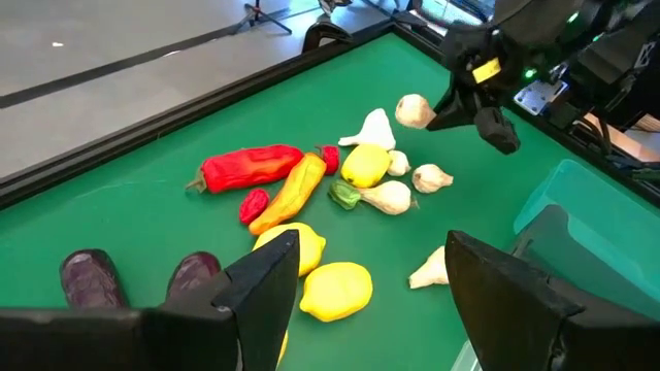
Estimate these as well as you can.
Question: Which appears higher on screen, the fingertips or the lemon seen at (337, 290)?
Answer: the fingertips

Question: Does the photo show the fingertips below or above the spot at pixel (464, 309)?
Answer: above

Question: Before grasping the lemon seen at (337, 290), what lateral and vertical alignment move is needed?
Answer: 0.3in left, 4.9in down

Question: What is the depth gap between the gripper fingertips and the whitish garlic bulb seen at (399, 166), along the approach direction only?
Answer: 12.2in

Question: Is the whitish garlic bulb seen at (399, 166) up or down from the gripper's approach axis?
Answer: down

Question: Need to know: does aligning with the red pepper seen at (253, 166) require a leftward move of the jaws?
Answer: yes

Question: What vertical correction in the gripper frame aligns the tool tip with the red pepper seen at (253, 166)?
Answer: 1.7in down

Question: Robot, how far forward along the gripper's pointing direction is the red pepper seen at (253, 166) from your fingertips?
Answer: 9.7in

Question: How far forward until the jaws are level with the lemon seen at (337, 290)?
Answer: 5.6in

